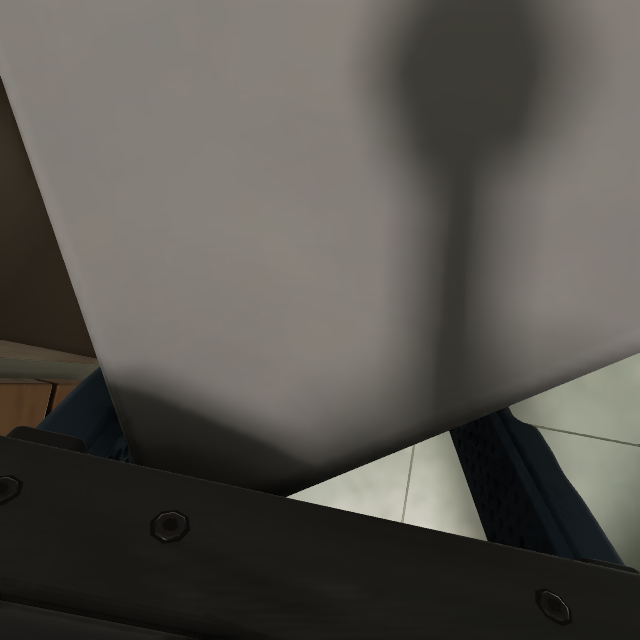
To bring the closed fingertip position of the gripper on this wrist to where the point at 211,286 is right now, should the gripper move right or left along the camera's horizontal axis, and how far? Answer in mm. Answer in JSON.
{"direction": "left", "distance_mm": 23}

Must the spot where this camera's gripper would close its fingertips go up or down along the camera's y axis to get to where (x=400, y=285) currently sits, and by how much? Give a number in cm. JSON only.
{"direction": "up", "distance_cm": 1.9}

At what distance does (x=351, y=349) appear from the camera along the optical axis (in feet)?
0.236

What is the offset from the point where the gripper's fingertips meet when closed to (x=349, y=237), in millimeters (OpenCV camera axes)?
(1, -27, -78)

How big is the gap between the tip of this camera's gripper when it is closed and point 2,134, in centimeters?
46.5

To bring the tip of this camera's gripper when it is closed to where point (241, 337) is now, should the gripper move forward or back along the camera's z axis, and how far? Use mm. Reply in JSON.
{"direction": "back", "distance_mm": 77}

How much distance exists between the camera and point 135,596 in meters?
0.047

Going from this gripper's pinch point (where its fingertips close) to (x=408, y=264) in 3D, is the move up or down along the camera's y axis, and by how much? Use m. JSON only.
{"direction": "up", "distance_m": 0.022}

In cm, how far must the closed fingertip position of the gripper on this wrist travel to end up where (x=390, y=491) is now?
63.9

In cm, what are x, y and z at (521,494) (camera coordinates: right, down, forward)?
(4.5, 3.9, 10.0)

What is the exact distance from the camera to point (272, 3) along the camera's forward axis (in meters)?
0.080

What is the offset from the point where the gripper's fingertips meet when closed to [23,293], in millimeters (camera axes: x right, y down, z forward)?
(-271, -37, 250)

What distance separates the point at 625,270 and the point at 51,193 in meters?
0.098

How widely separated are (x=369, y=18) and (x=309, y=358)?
0.195 feet

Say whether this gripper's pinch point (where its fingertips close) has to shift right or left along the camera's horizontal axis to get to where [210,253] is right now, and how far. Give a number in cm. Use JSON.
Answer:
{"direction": "left", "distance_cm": 2.3}

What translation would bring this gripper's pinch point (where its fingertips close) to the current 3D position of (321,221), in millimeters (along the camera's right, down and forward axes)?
(-4, -29, -77)

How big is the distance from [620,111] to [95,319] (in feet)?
0.303

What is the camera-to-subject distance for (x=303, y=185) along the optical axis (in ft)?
0.249

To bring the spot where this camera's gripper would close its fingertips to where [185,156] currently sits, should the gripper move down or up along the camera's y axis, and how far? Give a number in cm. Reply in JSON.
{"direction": "up", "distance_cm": 4.2}

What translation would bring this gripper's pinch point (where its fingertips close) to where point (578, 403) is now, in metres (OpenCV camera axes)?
(0.393, 0.115, 0.533)
